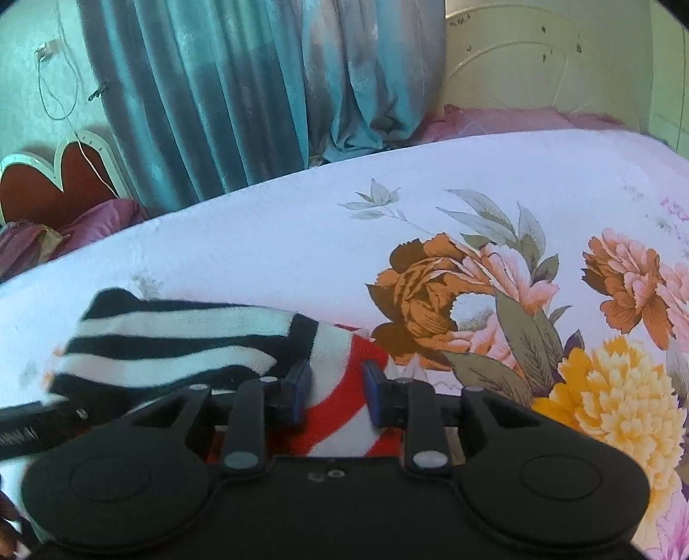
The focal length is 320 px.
the spot at pixel x=380, y=60 depth from viewpoint (inches):
40
the floral bedsheet located at x=302, y=224 range from camera (inches):
11
depth reading for the spot at pixel x=558, y=264 (inches):
8
range to the spot at pixel x=114, y=169 (inches):
46
estimated depth of the spot at pixel x=329, y=39 (inches):
37
true distance the floral bedsheet located at x=302, y=224 to the spot at pixel x=114, y=169 (inches):
59
the spot at pixel x=523, y=399 z distance from camera (inches):
6
distance camera to the spot at pixel x=535, y=417 (inches):
3
